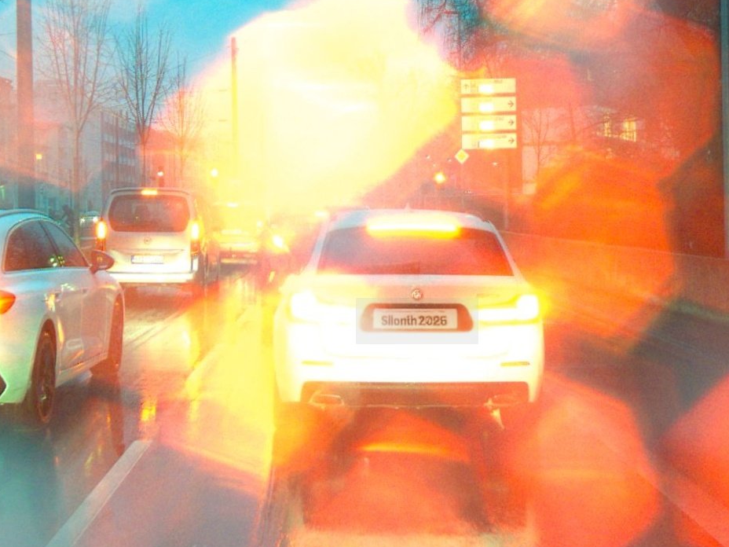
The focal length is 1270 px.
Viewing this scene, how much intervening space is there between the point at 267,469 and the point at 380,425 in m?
0.73

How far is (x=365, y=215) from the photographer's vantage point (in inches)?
327

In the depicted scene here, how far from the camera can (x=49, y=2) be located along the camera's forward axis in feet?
94.4

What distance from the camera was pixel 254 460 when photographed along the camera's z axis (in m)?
7.73

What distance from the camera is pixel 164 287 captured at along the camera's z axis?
67.1 ft

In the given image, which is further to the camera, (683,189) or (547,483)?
(683,189)

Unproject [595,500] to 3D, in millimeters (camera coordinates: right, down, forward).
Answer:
(1377, 1286, 7640)

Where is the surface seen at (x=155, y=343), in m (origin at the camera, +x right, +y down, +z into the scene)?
(-3.35, 1.07, 20.44)

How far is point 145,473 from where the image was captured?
7.44m

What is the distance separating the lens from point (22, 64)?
23.6m

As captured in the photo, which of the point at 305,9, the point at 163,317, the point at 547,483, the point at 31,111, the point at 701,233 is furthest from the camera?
the point at 305,9

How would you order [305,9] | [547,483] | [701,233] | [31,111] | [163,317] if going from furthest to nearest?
[305,9] > [31,111] > [701,233] > [163,317] > [547,483]

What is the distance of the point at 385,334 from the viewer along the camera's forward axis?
7.86 metres

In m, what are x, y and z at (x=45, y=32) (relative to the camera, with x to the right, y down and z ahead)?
(-7.29, -5.24, 28.81)

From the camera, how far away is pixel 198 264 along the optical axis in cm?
2041

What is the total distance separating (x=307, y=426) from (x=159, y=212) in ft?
42.8

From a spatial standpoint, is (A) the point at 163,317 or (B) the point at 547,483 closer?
(B) the point at 547,483

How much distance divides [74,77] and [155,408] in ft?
36.5

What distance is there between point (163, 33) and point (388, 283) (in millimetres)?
32293

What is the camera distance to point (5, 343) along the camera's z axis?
7.89 metres

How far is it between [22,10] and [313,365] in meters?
17.7

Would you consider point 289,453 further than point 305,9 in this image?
No

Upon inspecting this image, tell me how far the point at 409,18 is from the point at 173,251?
71.6ft
